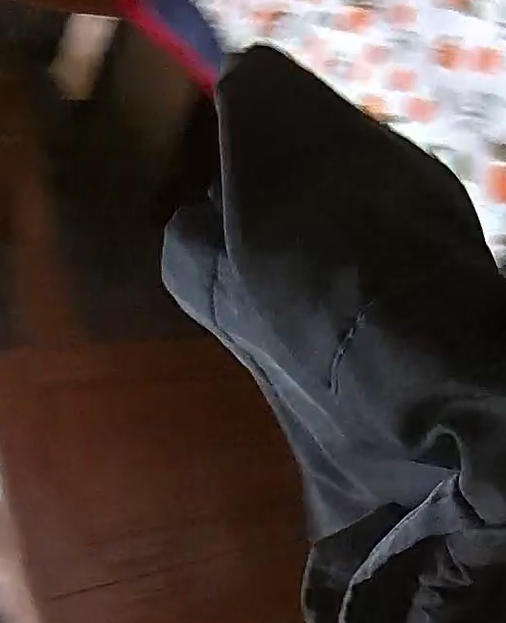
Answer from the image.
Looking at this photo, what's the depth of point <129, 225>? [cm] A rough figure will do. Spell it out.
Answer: one hundred eighteen centimetres
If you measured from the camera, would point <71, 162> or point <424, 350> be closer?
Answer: point <424, 350>
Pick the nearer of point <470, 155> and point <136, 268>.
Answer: point <470, 155>
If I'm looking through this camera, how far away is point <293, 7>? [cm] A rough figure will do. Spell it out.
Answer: fifty-eight centimetres
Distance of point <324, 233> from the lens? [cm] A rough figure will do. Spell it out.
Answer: nine centimetres
